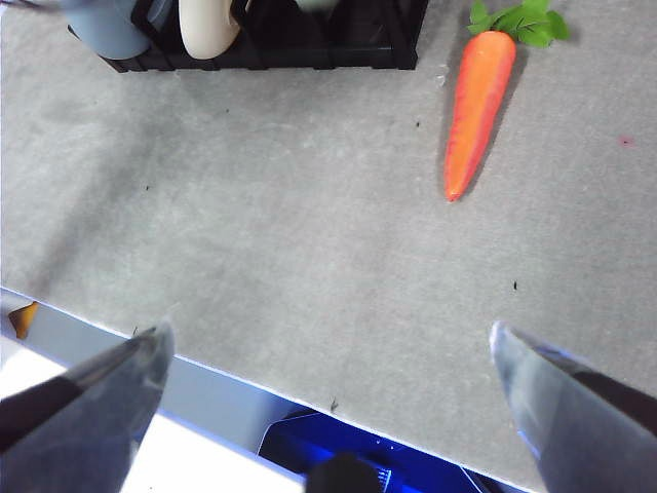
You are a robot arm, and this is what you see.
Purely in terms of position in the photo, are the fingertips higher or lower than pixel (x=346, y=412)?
Higher.

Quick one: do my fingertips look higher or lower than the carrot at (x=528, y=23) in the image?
Lower.

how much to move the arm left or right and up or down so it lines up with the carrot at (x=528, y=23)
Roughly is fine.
Right 154 mm and up 103 mm.

